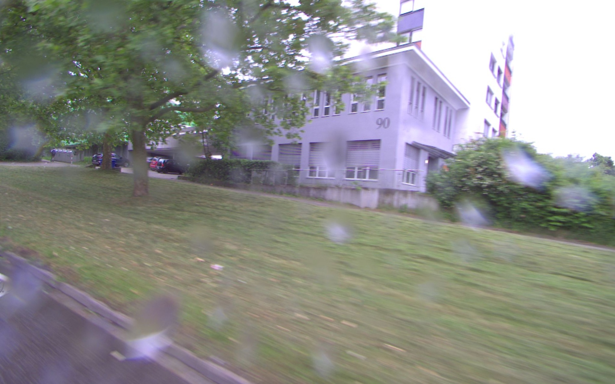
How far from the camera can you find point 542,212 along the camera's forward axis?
40.7ft

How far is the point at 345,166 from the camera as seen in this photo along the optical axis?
63.5 feet

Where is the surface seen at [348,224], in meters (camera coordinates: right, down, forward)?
(1.13, 0.64, 8.93)

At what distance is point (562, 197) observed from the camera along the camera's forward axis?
12.0 meters

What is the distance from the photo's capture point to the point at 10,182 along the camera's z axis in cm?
1356

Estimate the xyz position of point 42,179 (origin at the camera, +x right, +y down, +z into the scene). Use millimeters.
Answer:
(-12872, -975, 15271)

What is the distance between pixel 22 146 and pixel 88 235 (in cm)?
3494

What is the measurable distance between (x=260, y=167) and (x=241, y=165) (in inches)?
71.8

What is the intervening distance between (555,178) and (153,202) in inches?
588

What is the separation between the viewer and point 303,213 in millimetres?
10328

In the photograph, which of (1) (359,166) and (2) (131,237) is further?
(1) (359,166)

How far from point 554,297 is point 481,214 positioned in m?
10.0

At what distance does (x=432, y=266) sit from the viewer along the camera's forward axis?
5405 mm

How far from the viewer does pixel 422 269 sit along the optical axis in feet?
17.2

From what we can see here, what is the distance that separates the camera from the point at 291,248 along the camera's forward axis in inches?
239

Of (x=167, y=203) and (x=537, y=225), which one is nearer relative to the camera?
(x=167, y=203)

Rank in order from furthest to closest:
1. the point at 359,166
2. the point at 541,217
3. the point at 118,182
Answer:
1. the point at 359,166
2. the point at 118,182
3. the point at 541,217

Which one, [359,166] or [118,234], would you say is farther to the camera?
[359,166]

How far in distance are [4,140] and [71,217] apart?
32.6m

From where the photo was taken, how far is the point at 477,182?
13179 mm

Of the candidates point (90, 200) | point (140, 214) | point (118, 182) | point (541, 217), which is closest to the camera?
point (140, 214)

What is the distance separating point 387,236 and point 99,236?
19.2 feet

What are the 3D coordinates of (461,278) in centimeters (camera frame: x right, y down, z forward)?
(239, 117, 495)
